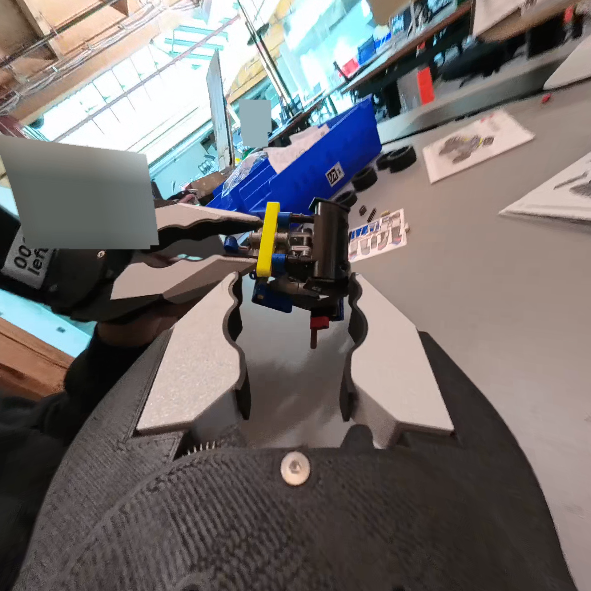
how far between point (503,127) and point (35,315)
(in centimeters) 535.5
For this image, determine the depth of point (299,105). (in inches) 143.1
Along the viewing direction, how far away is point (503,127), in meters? 0.323
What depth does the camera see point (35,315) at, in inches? 145.2
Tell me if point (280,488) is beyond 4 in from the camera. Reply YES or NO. NO
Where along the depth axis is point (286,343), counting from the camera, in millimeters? 270
